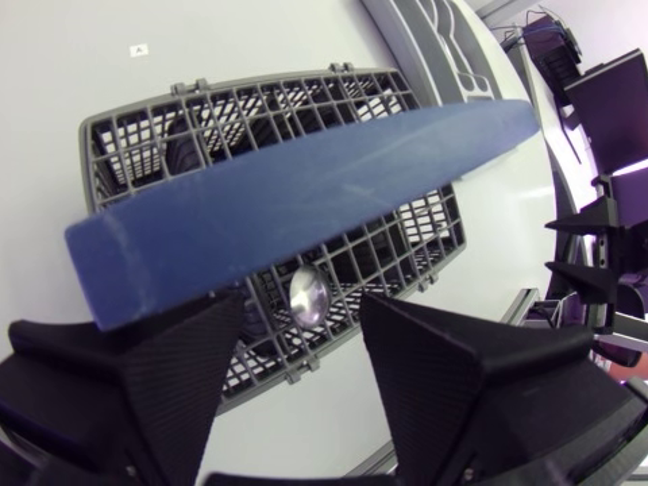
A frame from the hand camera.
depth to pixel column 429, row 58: 15.9in
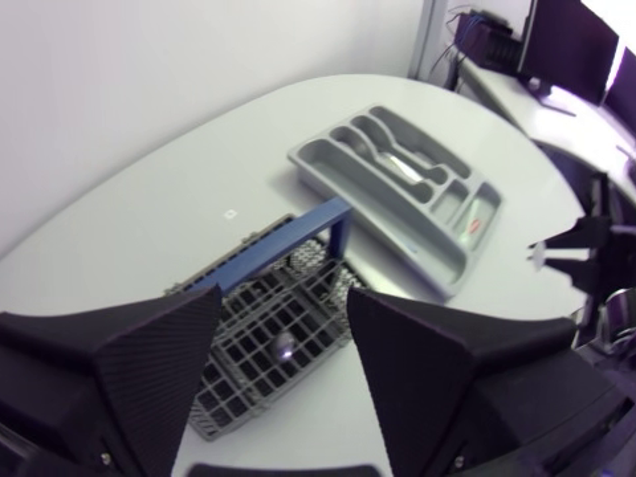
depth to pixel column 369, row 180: 20.1in
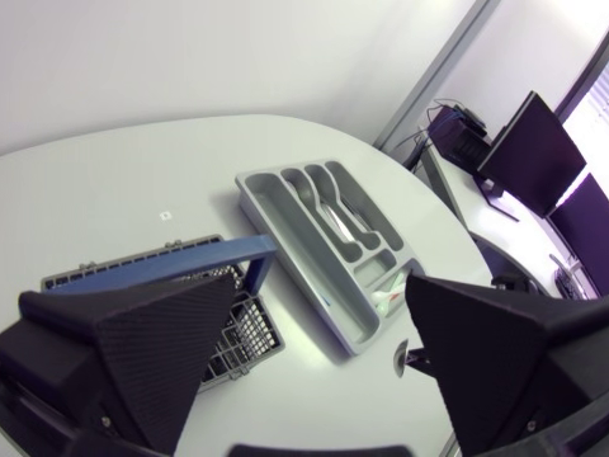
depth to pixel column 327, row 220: 22.4in
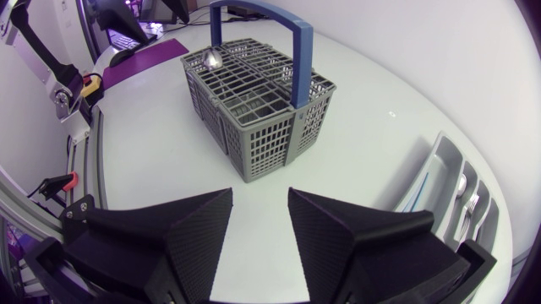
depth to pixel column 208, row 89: 8.9in
